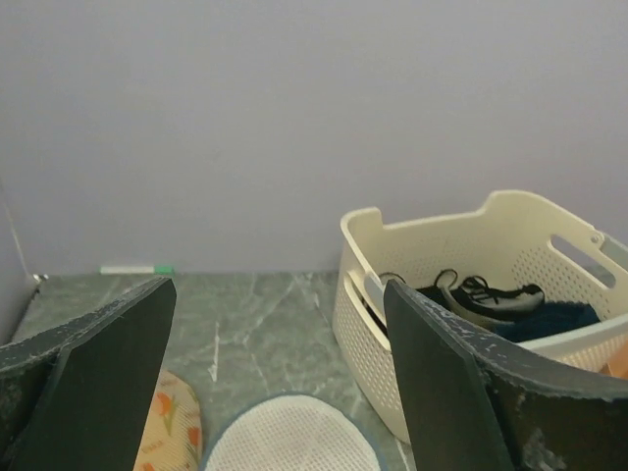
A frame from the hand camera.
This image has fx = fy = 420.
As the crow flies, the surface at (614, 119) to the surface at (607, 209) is 0.188 m.
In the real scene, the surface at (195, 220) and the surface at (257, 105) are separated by 0.214 m, point to point.
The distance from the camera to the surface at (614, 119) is 0.711 m.
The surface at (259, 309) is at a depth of 0.678 m.
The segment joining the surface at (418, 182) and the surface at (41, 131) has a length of 0.574 m.
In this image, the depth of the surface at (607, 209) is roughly 0.818 m.
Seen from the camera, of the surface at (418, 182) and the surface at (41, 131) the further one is the surface at (418, 182).
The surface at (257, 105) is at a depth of 0.600 m.
